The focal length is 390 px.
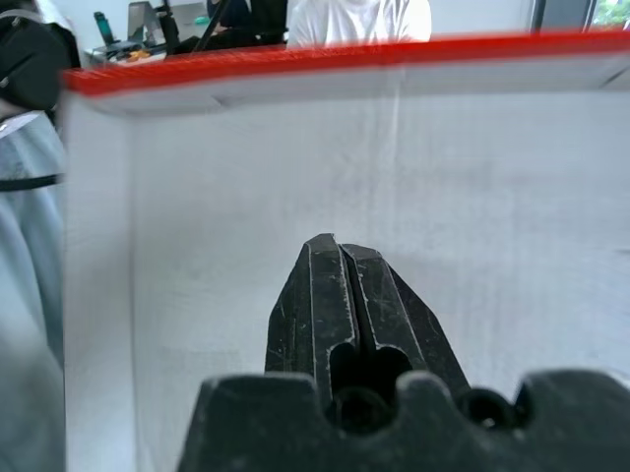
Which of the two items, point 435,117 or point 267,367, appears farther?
point 435,117

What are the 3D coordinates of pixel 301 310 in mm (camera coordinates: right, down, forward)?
(-1, 13, 68)

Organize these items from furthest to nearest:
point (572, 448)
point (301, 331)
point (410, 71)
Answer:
point (410, 71)
point (301, 331)
point (572, 448)

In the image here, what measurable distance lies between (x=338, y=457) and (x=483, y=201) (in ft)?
0.331

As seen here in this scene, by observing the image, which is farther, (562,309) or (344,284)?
(562,309)

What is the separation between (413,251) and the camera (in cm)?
12.4

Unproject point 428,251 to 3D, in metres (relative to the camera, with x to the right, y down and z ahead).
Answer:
(0.038, 0.005, 0.123)

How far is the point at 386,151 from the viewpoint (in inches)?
4.89

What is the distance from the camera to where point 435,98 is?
0.398 feet

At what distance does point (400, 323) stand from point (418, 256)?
6.1 cm

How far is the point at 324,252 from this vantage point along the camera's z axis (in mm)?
79

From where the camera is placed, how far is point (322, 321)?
63 millimetres

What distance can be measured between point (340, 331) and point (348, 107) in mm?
86

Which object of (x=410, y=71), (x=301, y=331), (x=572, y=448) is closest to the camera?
(x=572, y=448)

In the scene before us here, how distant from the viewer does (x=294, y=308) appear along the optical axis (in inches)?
2.76

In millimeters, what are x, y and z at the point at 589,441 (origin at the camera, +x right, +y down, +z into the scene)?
(31, 23, 43)

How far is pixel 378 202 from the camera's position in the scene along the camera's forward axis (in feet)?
0.409

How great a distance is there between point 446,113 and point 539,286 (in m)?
0.062

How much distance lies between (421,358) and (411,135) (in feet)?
0.269

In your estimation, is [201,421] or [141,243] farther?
[141,243]

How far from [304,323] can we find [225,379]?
0.018 metres

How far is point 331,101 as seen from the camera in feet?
0.413

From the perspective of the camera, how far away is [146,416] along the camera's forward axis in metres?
0.159
